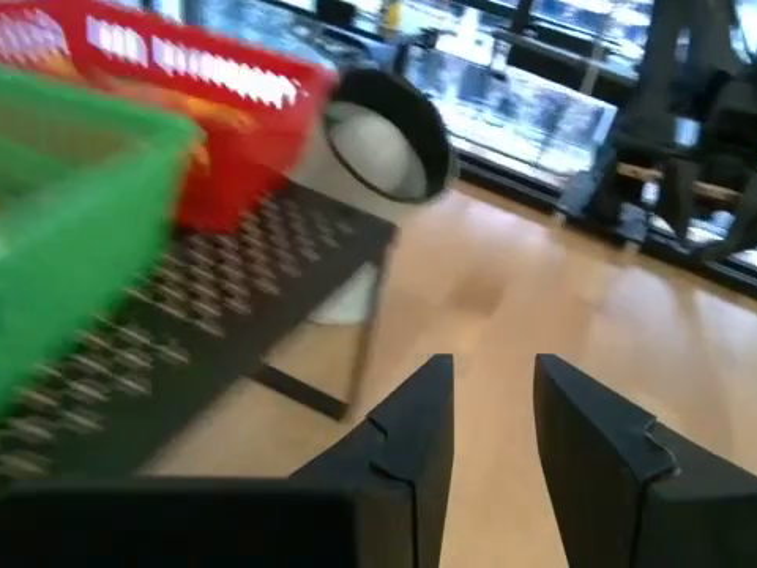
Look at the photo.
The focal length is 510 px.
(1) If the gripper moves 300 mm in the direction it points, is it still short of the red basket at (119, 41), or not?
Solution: no
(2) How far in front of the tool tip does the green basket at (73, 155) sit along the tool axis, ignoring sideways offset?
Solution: approx. 87 mm
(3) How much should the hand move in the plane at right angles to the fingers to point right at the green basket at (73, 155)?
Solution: left: 142 mm, up: 39 mm
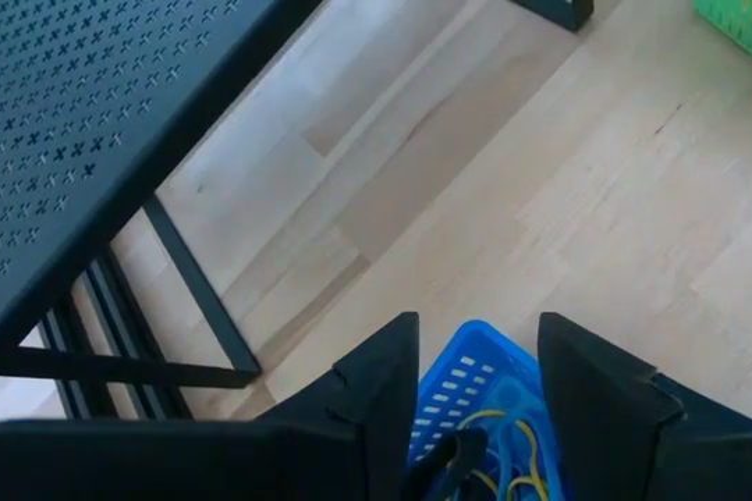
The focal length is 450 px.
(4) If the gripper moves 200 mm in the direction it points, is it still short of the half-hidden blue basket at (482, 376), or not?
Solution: no
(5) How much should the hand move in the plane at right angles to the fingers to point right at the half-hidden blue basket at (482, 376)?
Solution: right: 13 mm, down: 81 mm
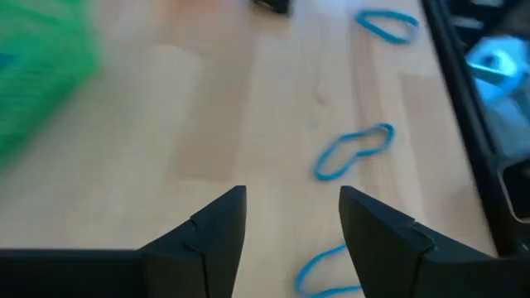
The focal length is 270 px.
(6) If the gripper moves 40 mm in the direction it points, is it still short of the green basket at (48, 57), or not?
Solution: yes
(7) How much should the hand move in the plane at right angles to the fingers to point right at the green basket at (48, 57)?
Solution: left: 154 mm, up: 54 mm
